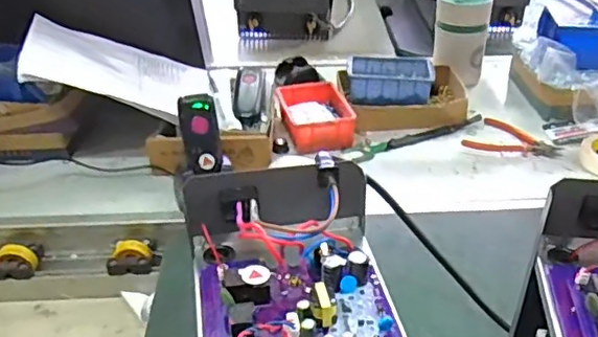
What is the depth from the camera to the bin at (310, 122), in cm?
95.4
